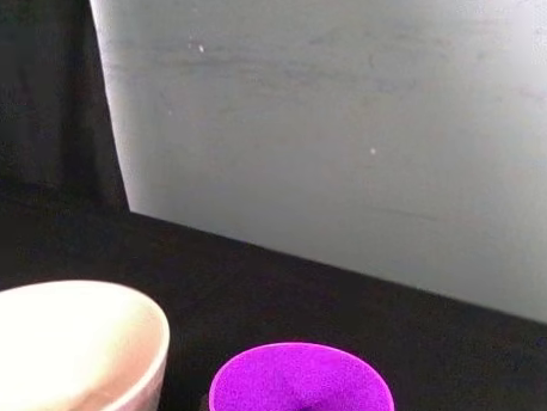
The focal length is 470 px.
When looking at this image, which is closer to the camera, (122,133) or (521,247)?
(521,247)

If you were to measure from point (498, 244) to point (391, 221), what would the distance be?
156mm

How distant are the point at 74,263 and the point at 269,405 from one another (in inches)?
14.61

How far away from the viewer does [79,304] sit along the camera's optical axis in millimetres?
273

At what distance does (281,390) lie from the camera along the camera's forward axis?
6.22 inches

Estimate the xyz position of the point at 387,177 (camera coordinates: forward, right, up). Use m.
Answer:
(0.721, 0.173, 0.042)

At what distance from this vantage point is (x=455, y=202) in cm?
67.9

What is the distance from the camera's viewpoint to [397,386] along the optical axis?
0.301 metres

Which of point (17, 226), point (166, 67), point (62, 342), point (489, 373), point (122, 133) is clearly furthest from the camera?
point (122, 133)

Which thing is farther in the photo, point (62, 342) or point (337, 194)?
point (337, 194)

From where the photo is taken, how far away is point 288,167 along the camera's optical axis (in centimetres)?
80.9

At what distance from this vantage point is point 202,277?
436mm

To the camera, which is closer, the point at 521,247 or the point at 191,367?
the point at 191,367

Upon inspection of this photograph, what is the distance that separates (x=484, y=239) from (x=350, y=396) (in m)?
0.590

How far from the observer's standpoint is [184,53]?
85.4cm

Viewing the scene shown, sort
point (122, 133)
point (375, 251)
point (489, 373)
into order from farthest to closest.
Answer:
point (122, 133) > point (375, 251) > point (489, 373)

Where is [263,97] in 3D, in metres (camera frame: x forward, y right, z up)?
(0.793, -0.017, 0.178)

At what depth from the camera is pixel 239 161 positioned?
861mm

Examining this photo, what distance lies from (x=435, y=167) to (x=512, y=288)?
0.680 ft

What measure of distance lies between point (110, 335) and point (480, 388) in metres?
0.236

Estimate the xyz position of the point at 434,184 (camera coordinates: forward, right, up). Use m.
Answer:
(0.687, 0.232, 0.029)

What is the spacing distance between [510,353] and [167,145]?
0.756 metres

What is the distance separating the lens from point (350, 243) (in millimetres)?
792
